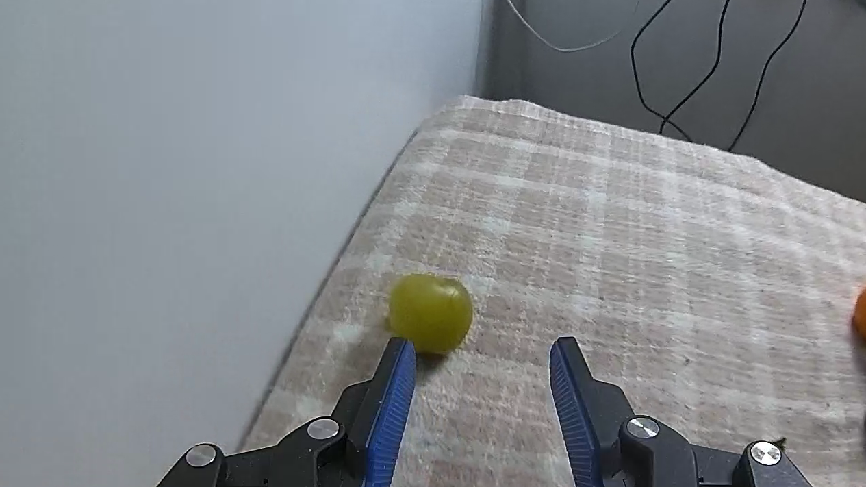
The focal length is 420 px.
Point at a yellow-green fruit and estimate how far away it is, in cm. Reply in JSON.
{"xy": [428, 309], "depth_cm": 15.6}
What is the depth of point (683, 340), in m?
0.175
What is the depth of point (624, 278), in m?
0.199
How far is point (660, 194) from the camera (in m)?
0.246
